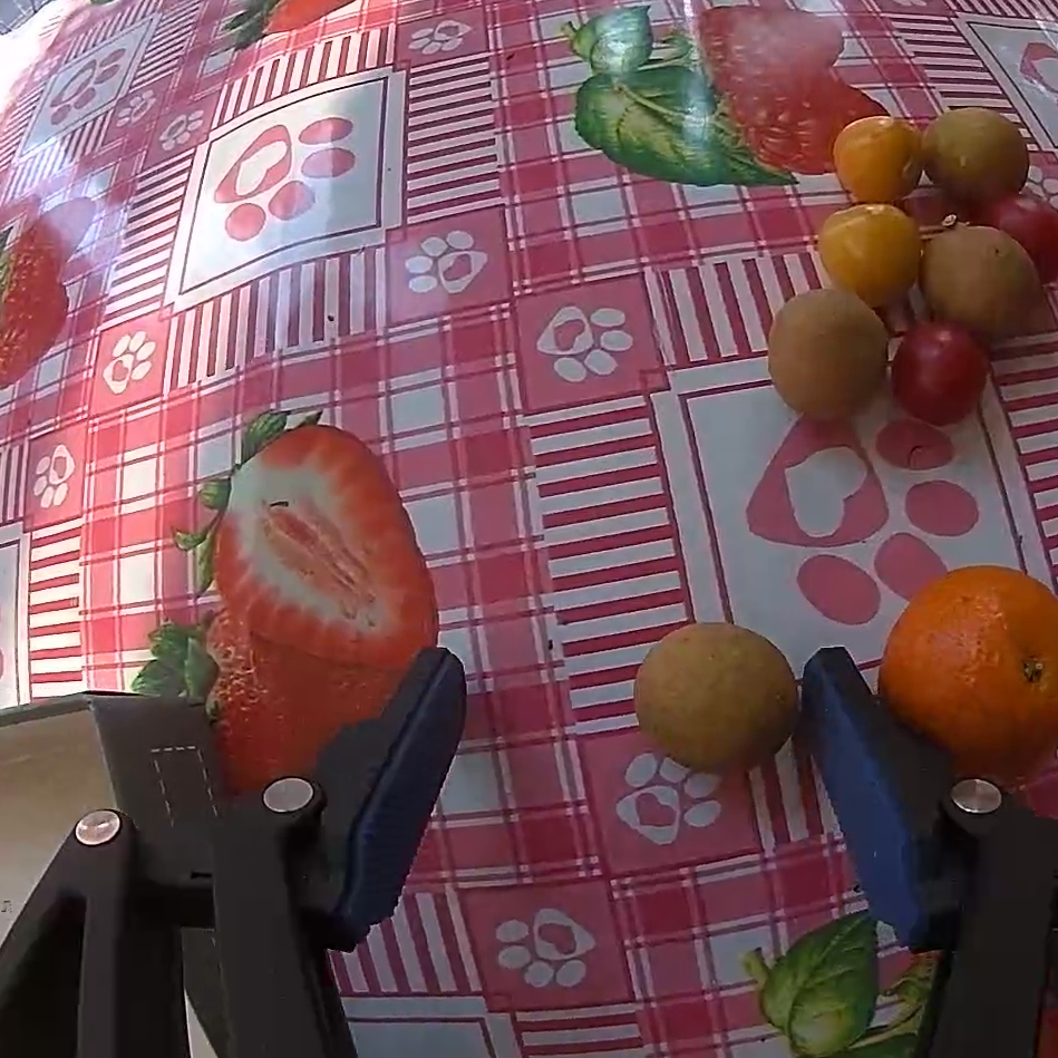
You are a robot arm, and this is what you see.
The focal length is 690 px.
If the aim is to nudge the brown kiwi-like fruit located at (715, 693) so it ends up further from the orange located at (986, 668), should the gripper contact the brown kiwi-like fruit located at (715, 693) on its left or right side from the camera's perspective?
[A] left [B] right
[B]
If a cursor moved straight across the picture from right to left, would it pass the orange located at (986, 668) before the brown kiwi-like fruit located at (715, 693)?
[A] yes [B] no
[A]
